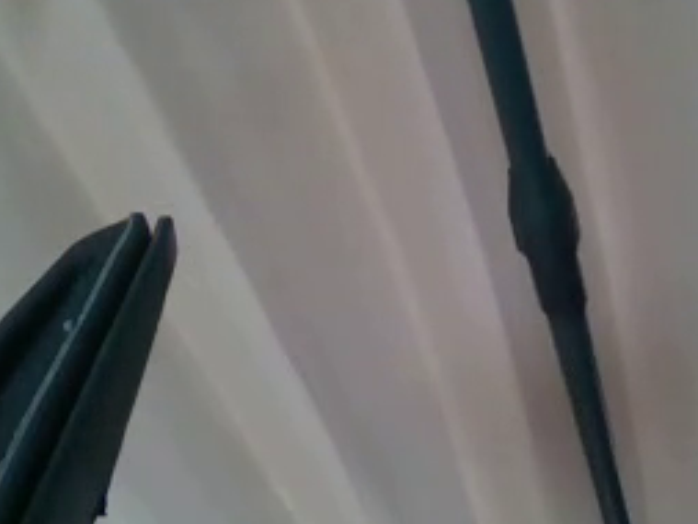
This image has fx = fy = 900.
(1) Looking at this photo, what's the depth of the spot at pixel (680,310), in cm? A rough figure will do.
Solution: Somewhere near 75 cm.
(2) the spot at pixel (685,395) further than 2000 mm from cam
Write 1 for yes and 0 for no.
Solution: 0
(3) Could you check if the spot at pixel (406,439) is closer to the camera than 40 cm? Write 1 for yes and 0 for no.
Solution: 0
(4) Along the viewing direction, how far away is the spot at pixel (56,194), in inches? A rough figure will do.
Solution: About 28 in.
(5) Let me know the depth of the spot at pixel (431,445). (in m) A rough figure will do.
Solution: About 0.89 m.
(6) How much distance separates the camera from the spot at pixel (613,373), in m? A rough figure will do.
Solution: 0.84 m or so.
